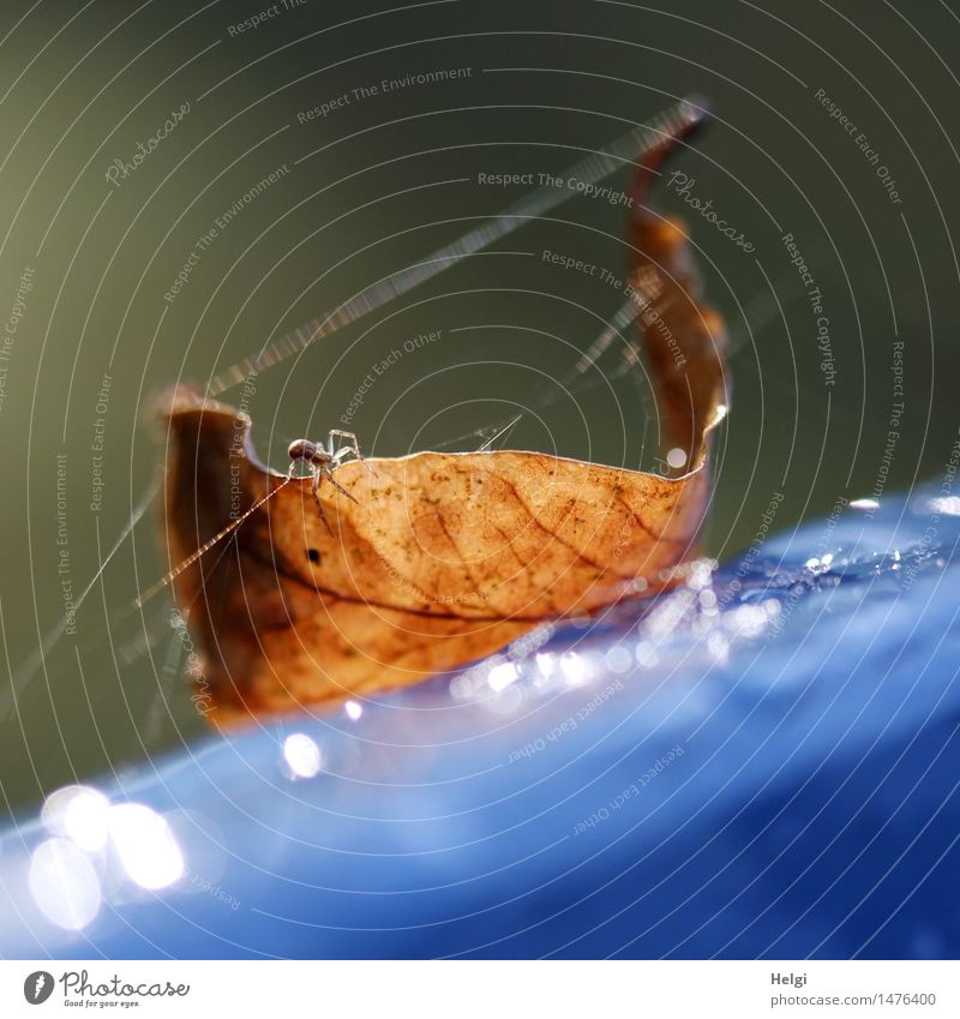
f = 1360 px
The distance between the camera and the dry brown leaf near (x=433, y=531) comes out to 8.6cm.
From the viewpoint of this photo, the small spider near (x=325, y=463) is 9.0cm away.
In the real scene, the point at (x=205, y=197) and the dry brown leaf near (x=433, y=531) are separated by 3.0cm, point to point.
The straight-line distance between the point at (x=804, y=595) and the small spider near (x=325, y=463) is 3.3cm.
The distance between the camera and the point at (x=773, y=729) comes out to 9.0cm.
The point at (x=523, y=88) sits 9.6cm from the camera.
